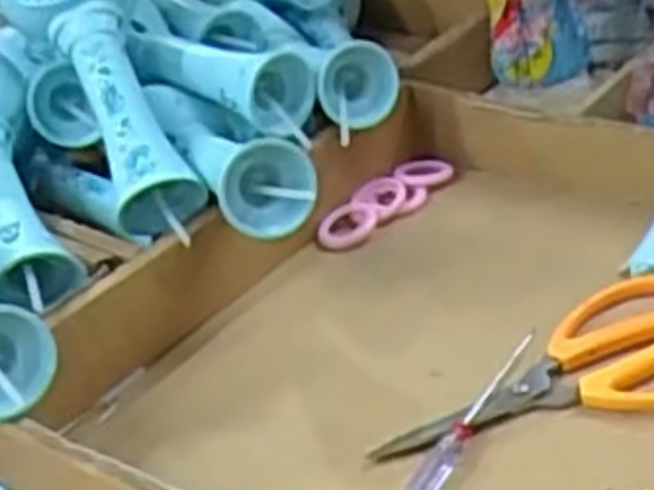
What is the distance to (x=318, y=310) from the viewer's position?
0.639 metres

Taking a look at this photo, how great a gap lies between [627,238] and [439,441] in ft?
0.654

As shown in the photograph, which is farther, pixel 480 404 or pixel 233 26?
pixel 233 26

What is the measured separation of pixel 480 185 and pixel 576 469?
270 millimetres

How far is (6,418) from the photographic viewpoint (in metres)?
0.537

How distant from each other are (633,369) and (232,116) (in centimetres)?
28.9

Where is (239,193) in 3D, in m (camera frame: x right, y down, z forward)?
(-0.043, -0.026, 0.611)

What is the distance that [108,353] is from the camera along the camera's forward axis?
2.084ft

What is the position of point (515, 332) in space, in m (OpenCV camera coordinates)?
(0.095, 0.044, 0.593)

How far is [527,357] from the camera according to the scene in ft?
1.868

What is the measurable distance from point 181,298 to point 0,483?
0.456 feet

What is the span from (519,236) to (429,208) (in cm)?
6.6

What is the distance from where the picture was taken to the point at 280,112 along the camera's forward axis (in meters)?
0.692

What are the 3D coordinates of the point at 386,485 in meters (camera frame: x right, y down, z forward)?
(0.026, 0.105, 0.522)

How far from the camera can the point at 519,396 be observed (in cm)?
54.2

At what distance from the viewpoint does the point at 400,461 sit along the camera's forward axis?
0.529 metres

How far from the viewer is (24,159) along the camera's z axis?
718 millimetres

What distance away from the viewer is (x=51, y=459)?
1.696ft

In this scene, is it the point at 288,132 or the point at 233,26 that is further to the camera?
the point at 233,26

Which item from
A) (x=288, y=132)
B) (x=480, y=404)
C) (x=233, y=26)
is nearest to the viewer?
(x=480, y=404)

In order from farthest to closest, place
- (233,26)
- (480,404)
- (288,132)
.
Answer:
(233,26), (288,132), (480,404)

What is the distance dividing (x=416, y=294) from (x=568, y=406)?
0.128 metres
